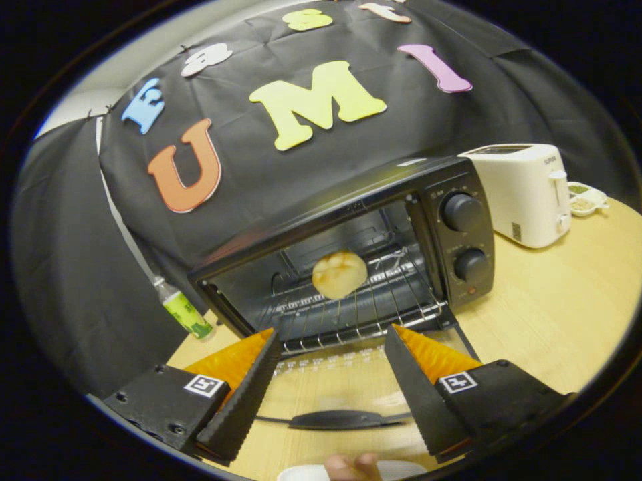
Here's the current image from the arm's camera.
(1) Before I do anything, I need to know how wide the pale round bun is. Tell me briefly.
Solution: Best guess: 6 cm.
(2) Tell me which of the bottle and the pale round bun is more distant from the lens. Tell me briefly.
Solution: The bottle sits farther back.
